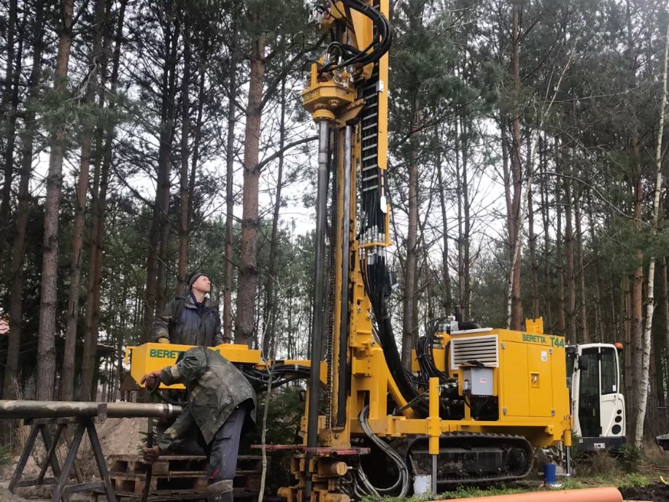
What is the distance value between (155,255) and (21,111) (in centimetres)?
473

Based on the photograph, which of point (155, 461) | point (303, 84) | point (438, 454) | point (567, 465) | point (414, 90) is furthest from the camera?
point (303, 84)

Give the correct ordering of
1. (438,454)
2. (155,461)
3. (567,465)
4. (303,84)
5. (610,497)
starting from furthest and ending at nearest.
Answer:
1. (303,84)
2. (567,465)
3. (438,454)
4. (155,461)
5. (610,497)

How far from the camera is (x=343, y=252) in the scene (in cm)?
791

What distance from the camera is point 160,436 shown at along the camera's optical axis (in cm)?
727

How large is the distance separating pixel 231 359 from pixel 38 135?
5.74 metres

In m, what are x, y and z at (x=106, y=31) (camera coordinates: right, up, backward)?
(-5.59, 5.41, -16.59)

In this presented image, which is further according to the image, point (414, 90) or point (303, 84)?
point (303, 84)

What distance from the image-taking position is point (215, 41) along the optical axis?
14115mm

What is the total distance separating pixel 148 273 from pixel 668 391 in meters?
18.8

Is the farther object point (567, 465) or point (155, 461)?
point (567, 465)

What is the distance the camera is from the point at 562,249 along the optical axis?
26.9 metres

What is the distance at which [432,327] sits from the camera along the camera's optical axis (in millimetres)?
9567

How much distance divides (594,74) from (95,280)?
14736 millimetres

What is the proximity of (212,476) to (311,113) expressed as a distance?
4.56 m

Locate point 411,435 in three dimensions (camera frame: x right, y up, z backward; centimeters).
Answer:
(90, -217, -789)

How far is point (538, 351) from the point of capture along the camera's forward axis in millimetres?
9274

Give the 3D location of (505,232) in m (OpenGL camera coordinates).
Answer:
(6.58, 0.71, -25.78)

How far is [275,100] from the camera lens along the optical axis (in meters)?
18.3

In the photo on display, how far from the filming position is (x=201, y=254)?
2631 cm

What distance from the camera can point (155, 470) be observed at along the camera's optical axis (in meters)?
6.90

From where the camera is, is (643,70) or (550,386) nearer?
(550,386)

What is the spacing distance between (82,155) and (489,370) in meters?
10.4
